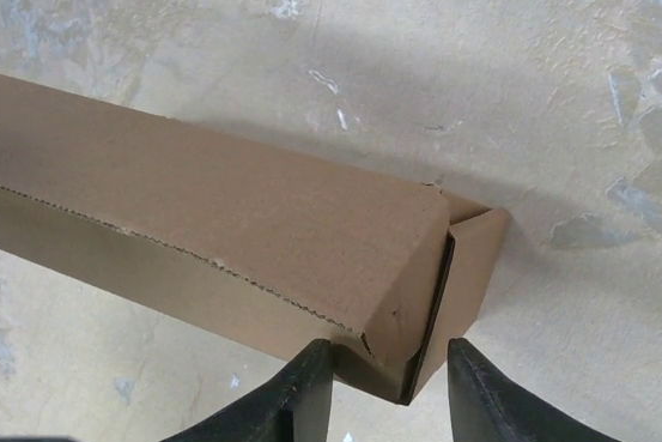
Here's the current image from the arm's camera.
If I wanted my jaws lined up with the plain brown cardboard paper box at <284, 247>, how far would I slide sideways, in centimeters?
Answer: It's 2.7 cm to the left.
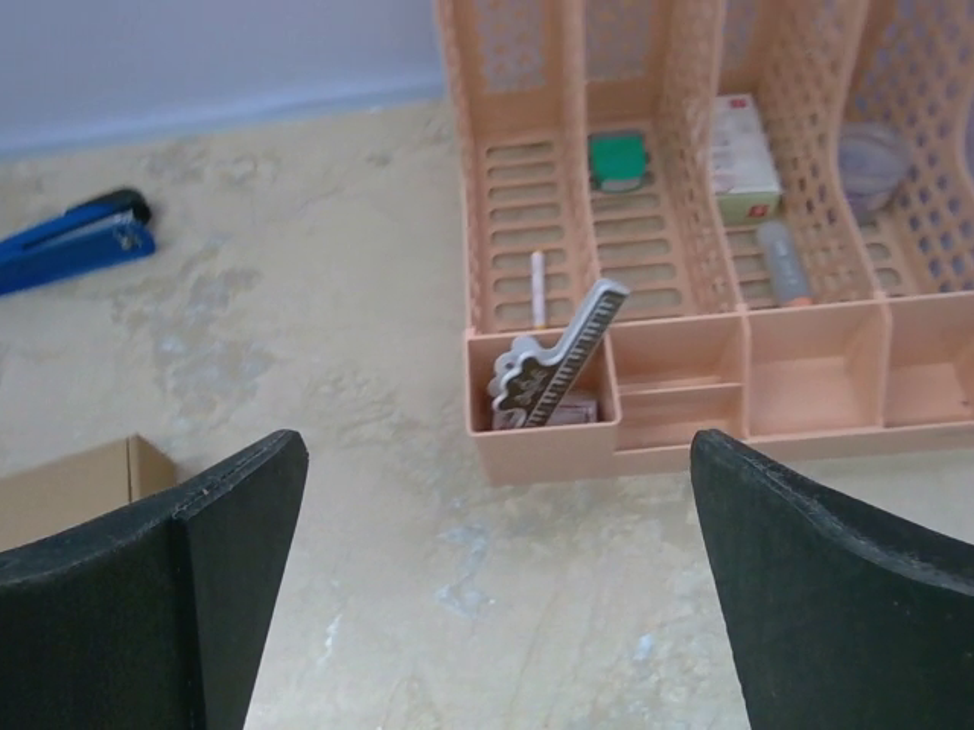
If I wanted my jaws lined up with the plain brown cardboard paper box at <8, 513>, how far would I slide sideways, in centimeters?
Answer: It's 30.3 cm to the left.
